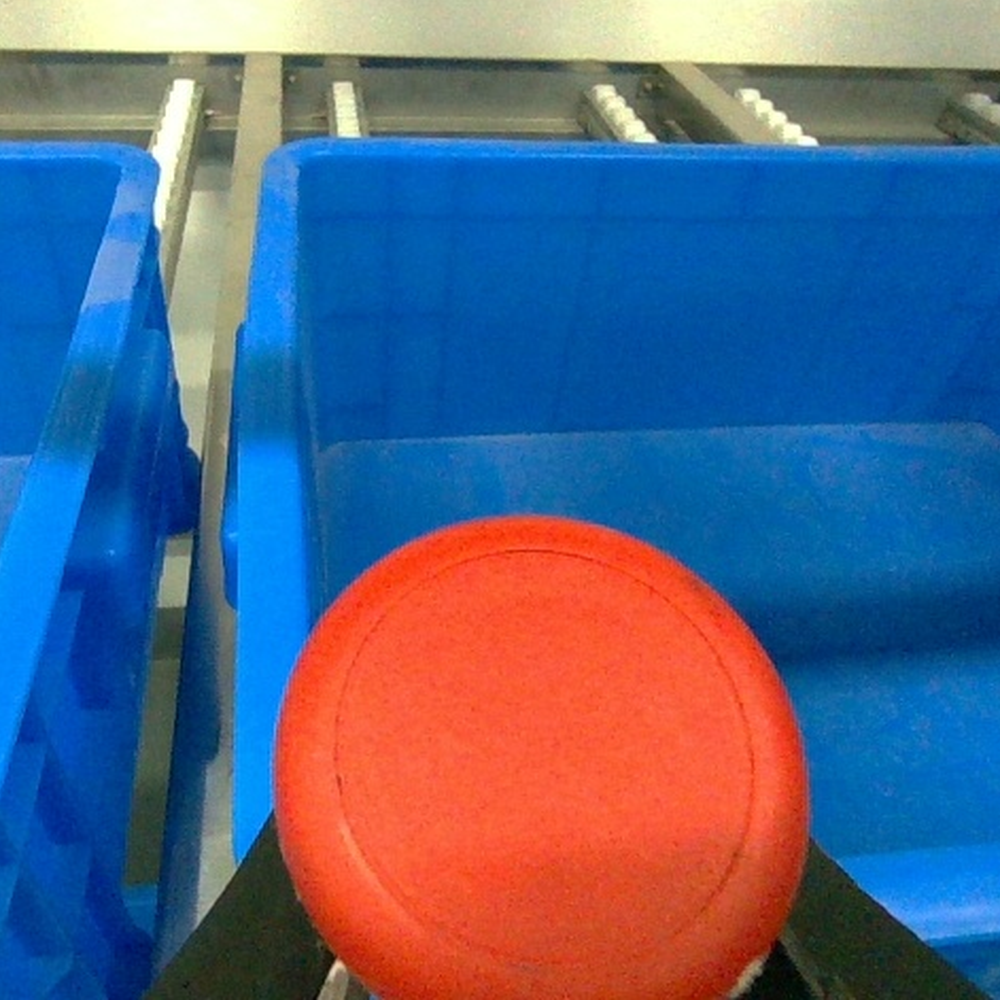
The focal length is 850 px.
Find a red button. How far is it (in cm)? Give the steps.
Location: (542, 797)
Opposite edges: (277, 759), (801, 759)
Size in the image = 801 - 277 = 524 px
Actual size ≈ 3.8 cm
Depth = focal length · actual size / size in the image = 850 · 3.8 / 524 = 6.2 cm
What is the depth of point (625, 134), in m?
0.845
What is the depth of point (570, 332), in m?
0.422
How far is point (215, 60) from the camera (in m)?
0.891
